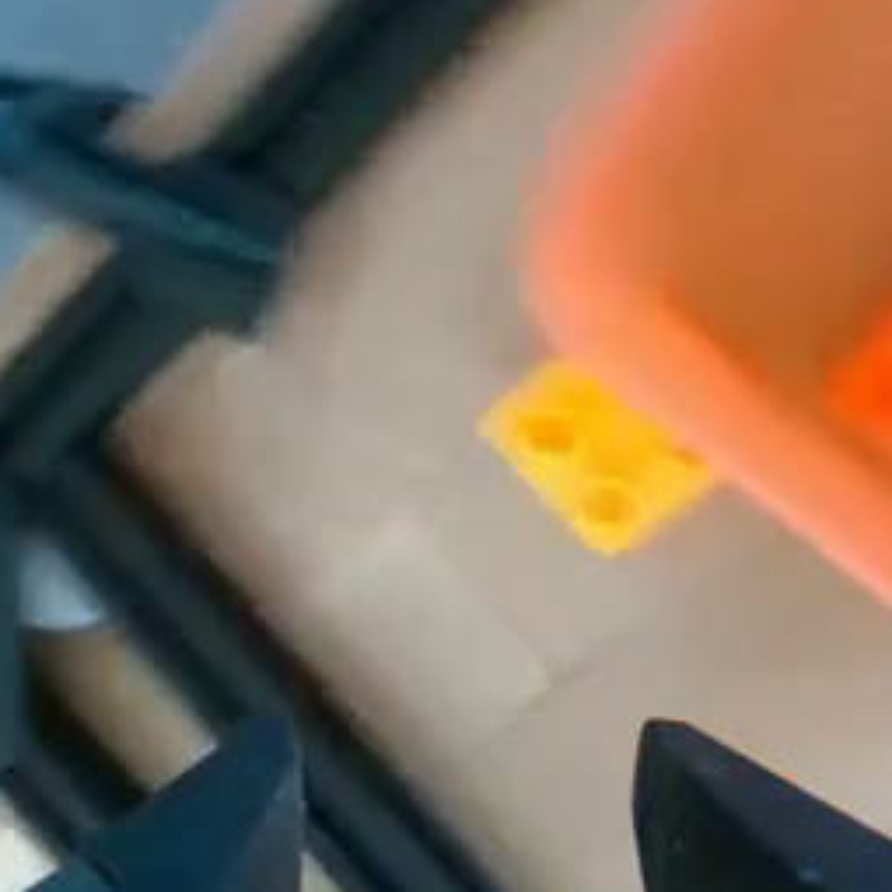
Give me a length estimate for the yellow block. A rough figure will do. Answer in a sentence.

Physically, the yellow block is about 35 millimeters in length.

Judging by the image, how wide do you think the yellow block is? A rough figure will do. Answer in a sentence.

The yellow block measures 23 millimeters across.

